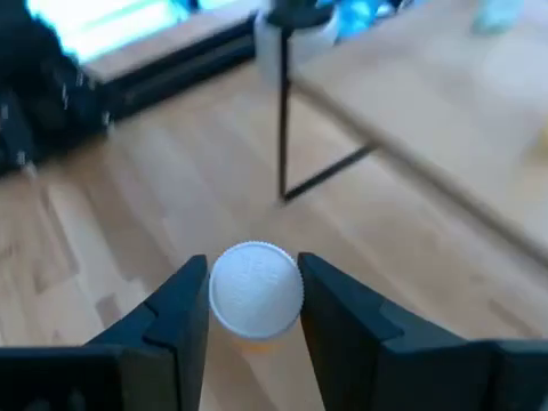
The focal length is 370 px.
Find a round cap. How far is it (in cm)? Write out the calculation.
Position in the image: (255, 287)
Edge pixels: (256, 242), (256, 339)
Size in the image = 339 - 242 = 97 px
Actual size ≈ 2.6 cm
Distance = focal length × actual size / size in the image = 370 × 2.6 / 97 = 9.9 cm
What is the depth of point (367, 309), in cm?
7.0
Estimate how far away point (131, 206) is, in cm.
38.9
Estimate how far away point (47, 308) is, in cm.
32.7
